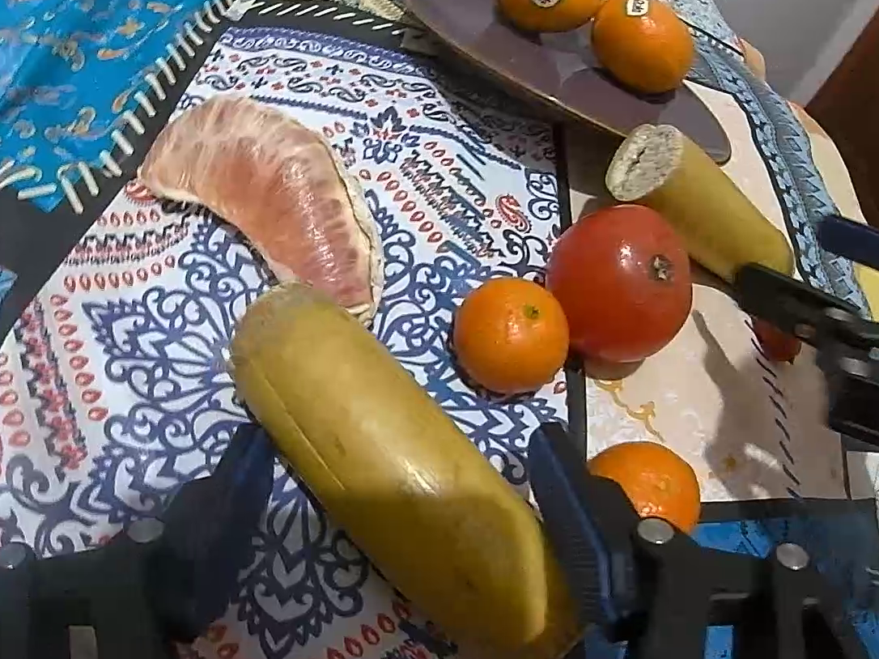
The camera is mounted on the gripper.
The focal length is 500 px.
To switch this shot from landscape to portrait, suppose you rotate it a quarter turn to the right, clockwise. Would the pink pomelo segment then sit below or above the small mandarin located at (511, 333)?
Above
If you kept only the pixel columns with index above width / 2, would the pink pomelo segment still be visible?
No
